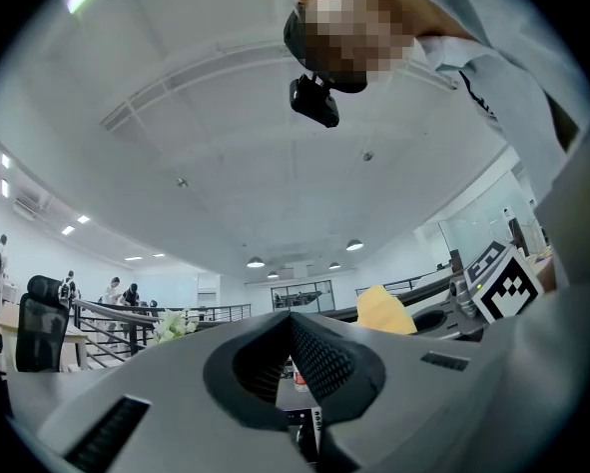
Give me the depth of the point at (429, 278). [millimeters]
~2073 millimeters
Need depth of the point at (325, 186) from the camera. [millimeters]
~3511 millimeters
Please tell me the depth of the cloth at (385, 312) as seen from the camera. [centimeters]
~16.9 centimeters
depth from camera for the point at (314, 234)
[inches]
~214.6 inches
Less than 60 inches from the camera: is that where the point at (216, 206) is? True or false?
false
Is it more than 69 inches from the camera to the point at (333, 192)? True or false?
true
